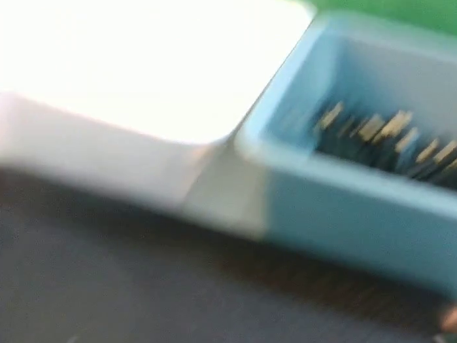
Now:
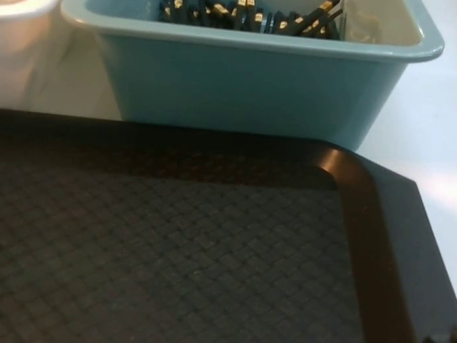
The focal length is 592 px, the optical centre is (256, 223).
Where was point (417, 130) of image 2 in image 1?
out of view
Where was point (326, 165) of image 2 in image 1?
[450, 317]
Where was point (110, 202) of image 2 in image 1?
[244, 317]
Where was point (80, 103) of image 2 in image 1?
[229, 208]
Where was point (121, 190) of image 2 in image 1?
[255, 307]
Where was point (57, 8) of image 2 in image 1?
[232, 137]
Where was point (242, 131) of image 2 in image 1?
[373, 266]
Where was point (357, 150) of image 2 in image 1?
out of view
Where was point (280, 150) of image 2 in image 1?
[406, 292]
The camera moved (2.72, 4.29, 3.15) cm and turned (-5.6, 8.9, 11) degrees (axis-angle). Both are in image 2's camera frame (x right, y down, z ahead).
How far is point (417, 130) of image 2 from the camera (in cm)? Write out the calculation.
Same point in image 1: out of view, so can't triangulate
Depth by eye ≈ 46.6 cm
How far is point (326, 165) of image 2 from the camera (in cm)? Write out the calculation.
Same point in image 1: (450, 317)
Lens distortion: small
With the camera's turn undone = (450, 317) rotated by (5.6, -8.9, -11) degrees = (360, 228)
Parallax in y = 228 - 165 = 63 px
Pixels from centre = 228 - 223 = 5 px
Depth = (focal length * move down - pixels from centre * move ahead) / parallax = (592 * 4.29 - 5 * 3.15) / 63 = (2539.68 - 15.75) / 63 = 2523.93 / 63 = 40.1 cm
